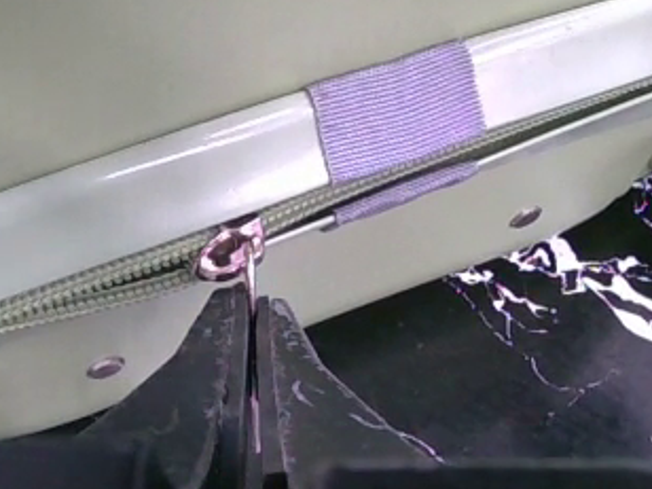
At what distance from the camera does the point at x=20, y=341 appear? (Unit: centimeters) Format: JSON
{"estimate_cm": 15.1}
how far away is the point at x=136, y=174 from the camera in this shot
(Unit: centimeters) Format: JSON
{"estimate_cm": 12.6}
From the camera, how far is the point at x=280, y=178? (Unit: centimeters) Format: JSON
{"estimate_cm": 14.0}
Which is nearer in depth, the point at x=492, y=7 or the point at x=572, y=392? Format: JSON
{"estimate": "point at x=492, y=7"}
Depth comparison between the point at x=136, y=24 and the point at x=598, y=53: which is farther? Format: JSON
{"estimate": "point at x=598, y=53"}
